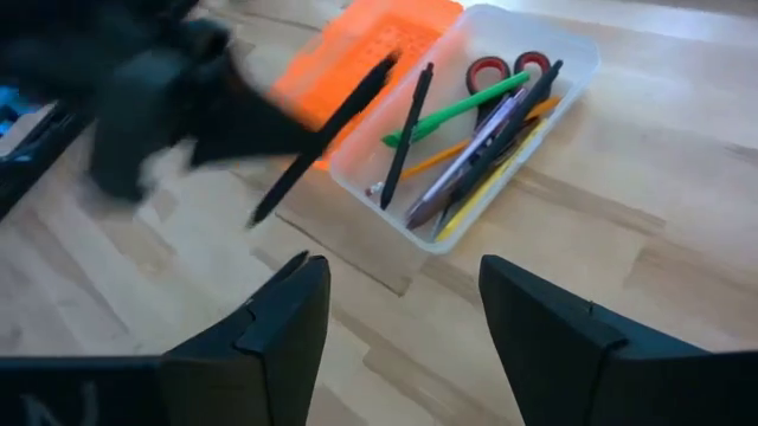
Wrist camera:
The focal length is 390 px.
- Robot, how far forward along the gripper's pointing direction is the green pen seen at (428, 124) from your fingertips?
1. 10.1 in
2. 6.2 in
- 1. 10.1 in
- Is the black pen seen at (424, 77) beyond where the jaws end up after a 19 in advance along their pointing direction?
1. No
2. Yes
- 1. No
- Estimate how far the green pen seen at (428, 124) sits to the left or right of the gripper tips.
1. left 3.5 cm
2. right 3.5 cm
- 2. right 3.5 cm
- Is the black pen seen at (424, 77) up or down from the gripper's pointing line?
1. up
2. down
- 1. up
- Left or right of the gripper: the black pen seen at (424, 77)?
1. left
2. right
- 2. right
